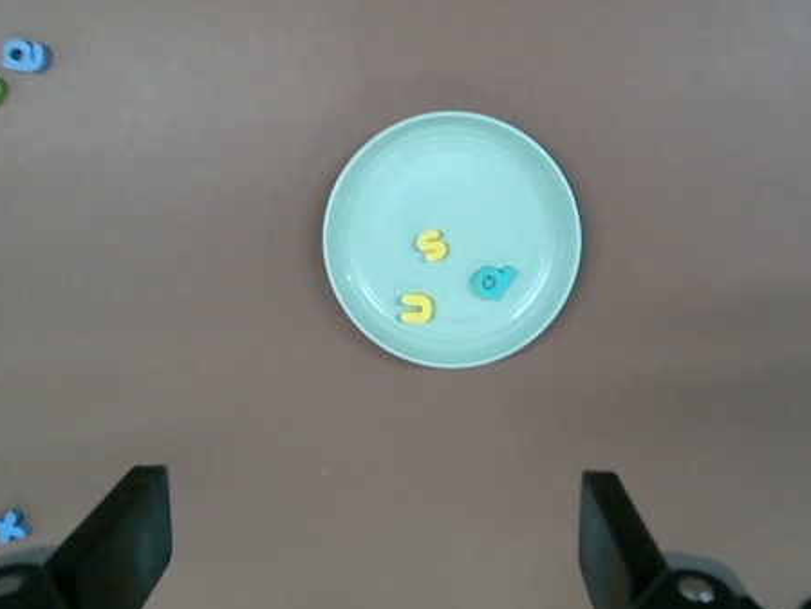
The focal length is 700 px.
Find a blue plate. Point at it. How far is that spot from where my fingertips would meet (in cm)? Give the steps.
Where the fingertips would meet: pixel (381, 486), depth ≈ 16.4 cm
Blue plate: pixel (465, 176), depth ≈ 55.4 cm
Forward = object depth - fingertip depth = 55.4 - 16.4 = 39.0 cm
Right of the fingertips ≈ 4.1 cm
Down from the fingertips ≈ -10.4 cm
Straight-line distance = √(forward² + right² + down²) = √(39.0² + 4.1² + (-10.4)²) = 40.6 cm
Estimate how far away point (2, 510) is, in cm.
60.1
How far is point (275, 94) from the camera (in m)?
0.557
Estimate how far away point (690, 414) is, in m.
0.570
